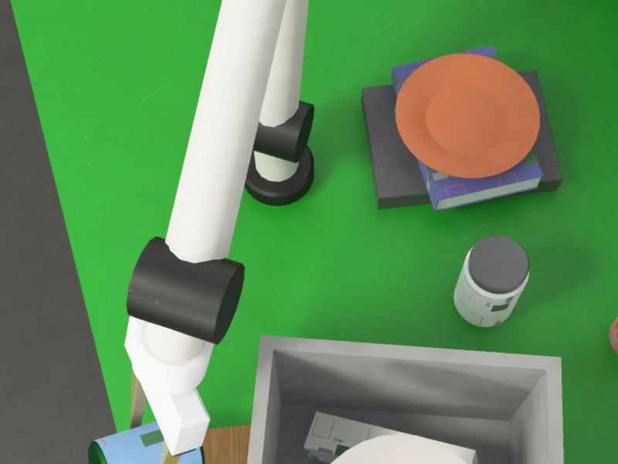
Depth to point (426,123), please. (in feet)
4.1
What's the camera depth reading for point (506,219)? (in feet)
4.2
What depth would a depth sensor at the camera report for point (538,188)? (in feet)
4.2
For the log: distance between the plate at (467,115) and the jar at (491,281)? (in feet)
0.8
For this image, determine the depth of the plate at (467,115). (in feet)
4.1
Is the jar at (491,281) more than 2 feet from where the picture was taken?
yes
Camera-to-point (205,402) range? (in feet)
3.9
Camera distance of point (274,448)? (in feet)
3.7
